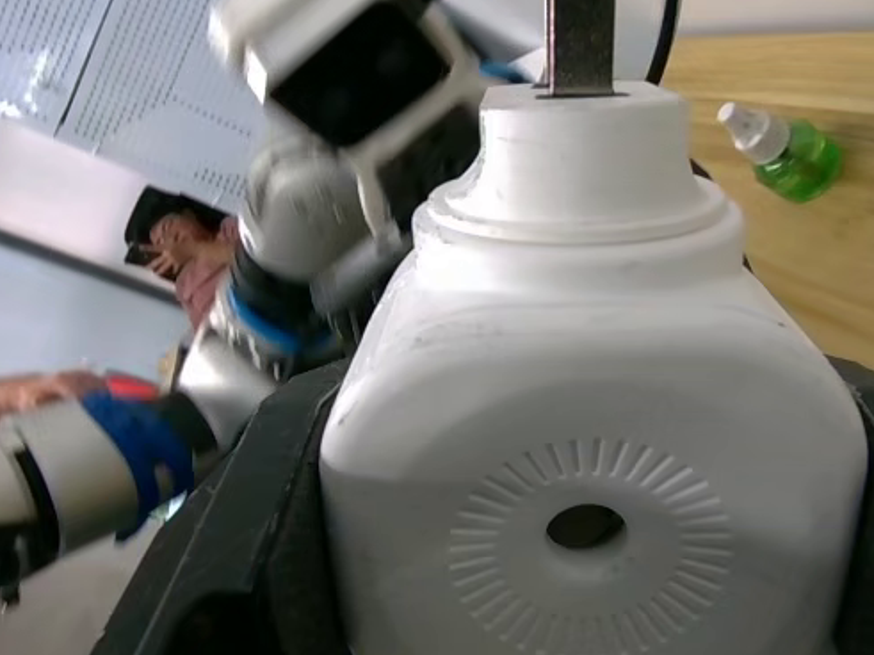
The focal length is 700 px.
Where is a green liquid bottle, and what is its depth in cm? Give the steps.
Position in the image: (798, 162)
Edge pixels: (755, 171), (799, 119)
Size in the image = sqrt((799 - 755)^2 + (171 - 119)^2) = 68 px
Real size ≈ 3.7 cm
Distance from the camera = focal length * real size / size in the image = 700 * 3.7 / 68 = 38.1 cm
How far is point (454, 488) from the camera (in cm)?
6.8
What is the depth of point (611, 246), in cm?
6.6
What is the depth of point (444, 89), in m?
0.179
